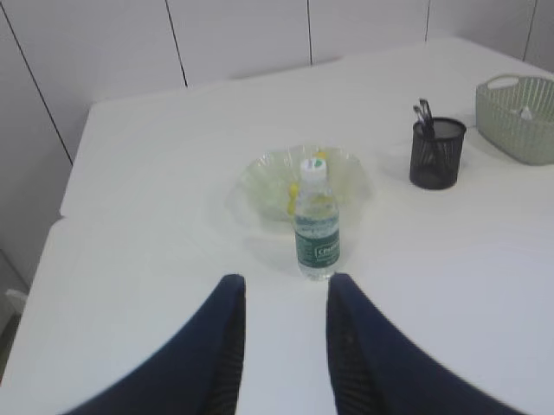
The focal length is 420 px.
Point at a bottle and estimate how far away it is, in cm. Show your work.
Position in the image: (316, 212)
Edges: (295, 219), (338, 217)
Apparent span = sqrt((338 - 295)^2 + (219 - 217)^2) = 43 px
Real span: about 5.0 cm
Distance = focal length * real span / apparent span = 420 * 5.0 / 43 = 48.8 cm
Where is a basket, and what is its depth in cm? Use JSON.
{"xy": [524, 138], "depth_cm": 69.9}
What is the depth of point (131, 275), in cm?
59.5
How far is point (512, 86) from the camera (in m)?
0.804
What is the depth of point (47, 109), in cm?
120.6
